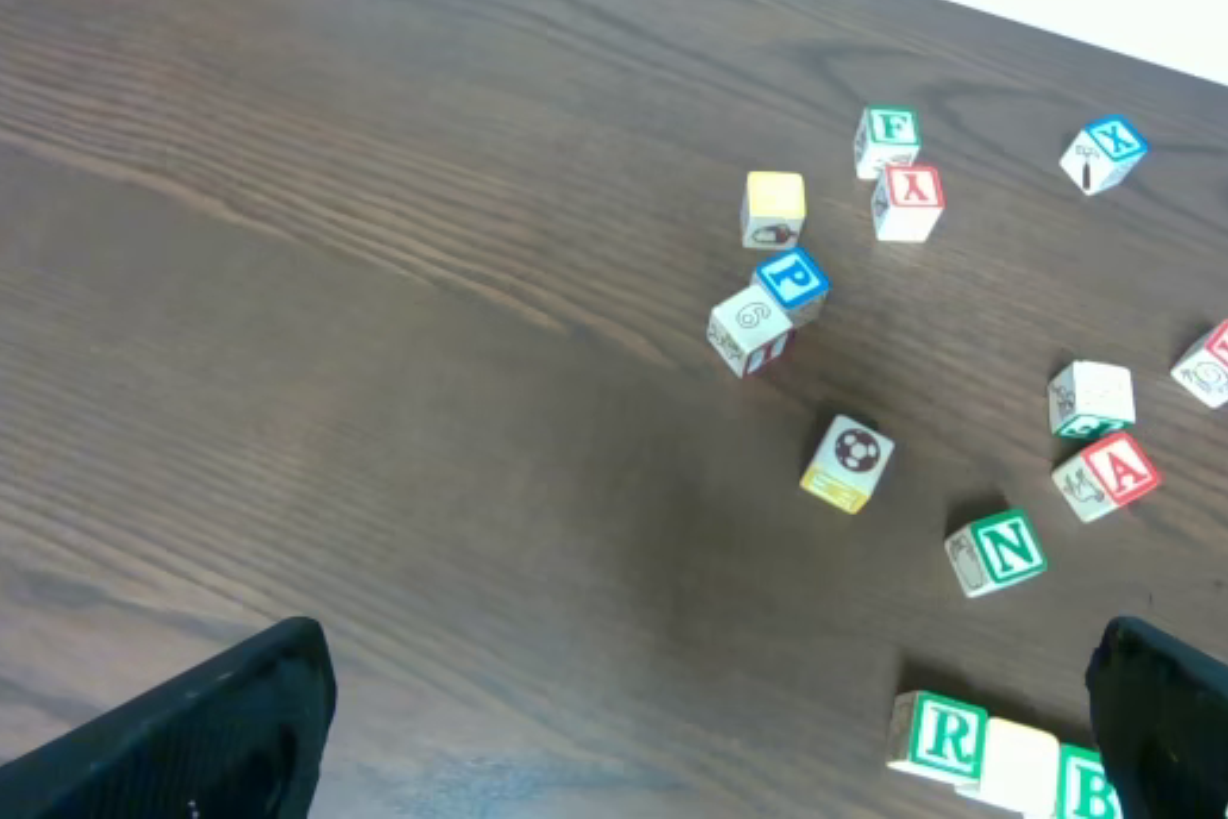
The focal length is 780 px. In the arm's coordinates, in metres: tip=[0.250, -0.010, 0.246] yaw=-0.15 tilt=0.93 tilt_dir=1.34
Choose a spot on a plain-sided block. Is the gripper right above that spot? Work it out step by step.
Plain-sided block: pixel (1088, 389)
Spot straight below the gripper: (631, 745)
Error right in the image ≈ 0.216 m
Error up in the image ≈ 0.163 m
Image right, in the arm's axes = (cos(yaw), sin(yaw)) = (cos(-0.15), sin(-0.15)) = (0.989, -0.149)
Image up, in the arm's axes = (-sin(yaw), cos(yaw)) = (0.149, 0.989)
Move = error right * image right + error up * image up = 0.216 * (0.989, -0.149) + 0.163 * (0.149, 0.989) = (0.238, 0.129) m
Target = tip + move = (0.250, -0.010) + (0.238, 0.129) = (0.488, 0.119) m
Length of the move = sqrt(0.238^2 + 0.129^2) = 0.271 m
Lined up (within 0.02 m)? 0.271 >= 0.02, so no
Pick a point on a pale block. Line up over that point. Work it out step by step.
Pale block: pixel (750, 329)
Spot straight below the gripper: (631, 745)
Error right in the image ≈ 0.047 m
Error up in the image ≈ 0.186 m
Image right, in the arm's axes = (cos(yaw), sin(yaw)) = (cos(-0.15), sin(-0.15)) = (0.989, -0.149)
Image up, in the arm's axes = (-sin(yaw), cos(yaw)) = (0.149, 0.989)
Move = error right * image right + error up * image up = 0.047 * (0.989, -0.149) + 0.186 * (0.149, 0.989) = (0.074, 0.177) m
Target = tip + move = (0.250, -0.010) + (0.074, 0.177) = (0.324, 0.167) m
Length of the move = sqrt(0.074^2 + 0.177^2) = 0.192 m
Lined up before moving (within 0.02 m)? 0.192 >= 0.02, so no
